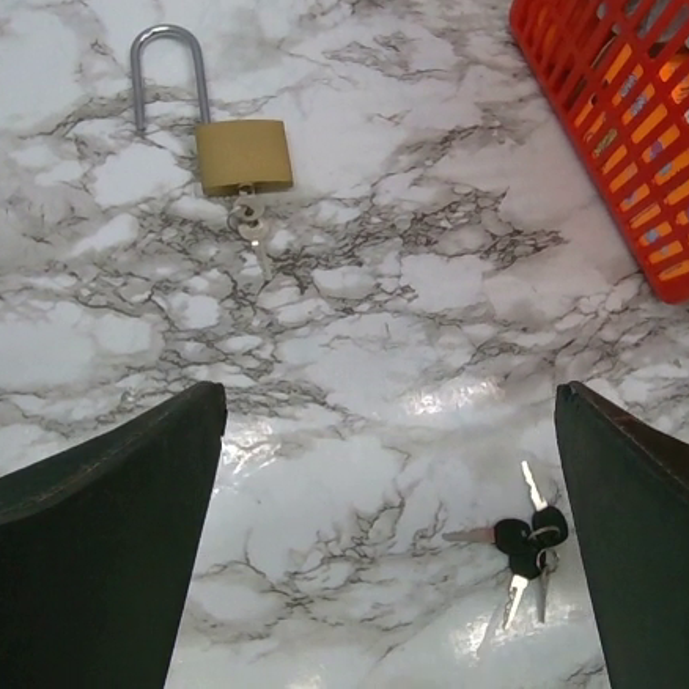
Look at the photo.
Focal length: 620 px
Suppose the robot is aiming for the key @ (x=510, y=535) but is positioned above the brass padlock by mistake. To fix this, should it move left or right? Right.
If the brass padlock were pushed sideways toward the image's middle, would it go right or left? Right.
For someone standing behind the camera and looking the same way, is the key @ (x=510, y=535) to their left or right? Right.
